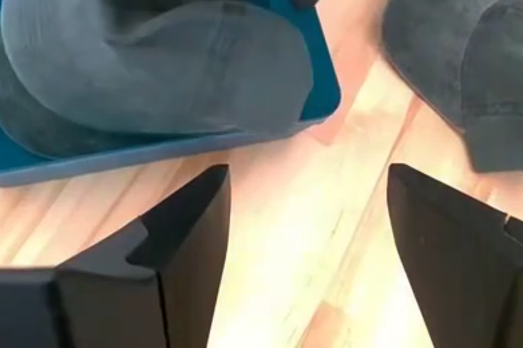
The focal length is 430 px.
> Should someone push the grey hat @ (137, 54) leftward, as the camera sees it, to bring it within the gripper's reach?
no
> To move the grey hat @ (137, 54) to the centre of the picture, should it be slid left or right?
right
